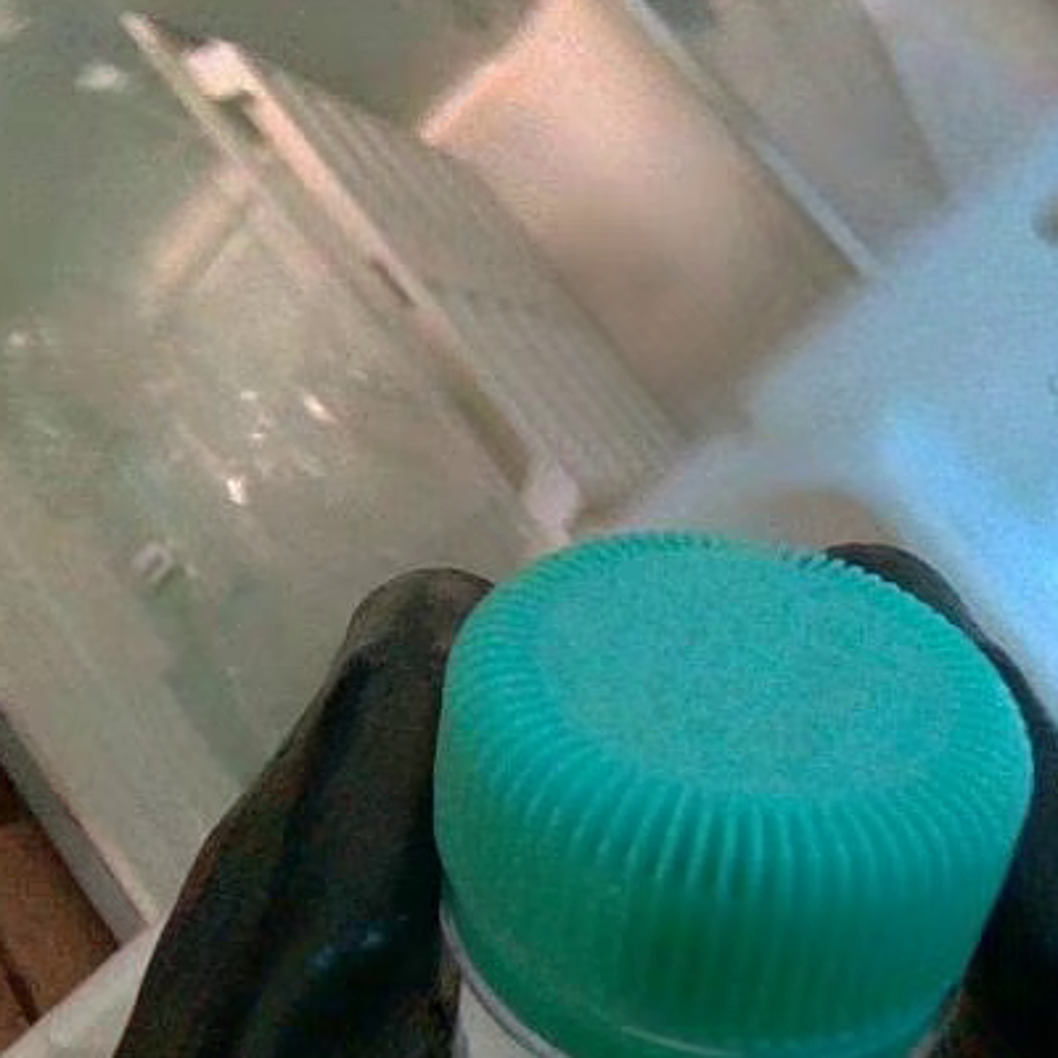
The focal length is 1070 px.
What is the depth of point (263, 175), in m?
0.503
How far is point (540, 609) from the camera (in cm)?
6.5
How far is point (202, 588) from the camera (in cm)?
55.6
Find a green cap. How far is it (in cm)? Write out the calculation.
Pixel: (731, 771)
Edges: (437, 781), (1007, 866)
Apparent span = √((1007 − 437)² + (866 − 781)²) = 576 px
Physical span ≈ 3.2 cm
Distance from the camera = focal length × physical span / apparent span = 1070 × 3.2 / 576 = 5.9 cm
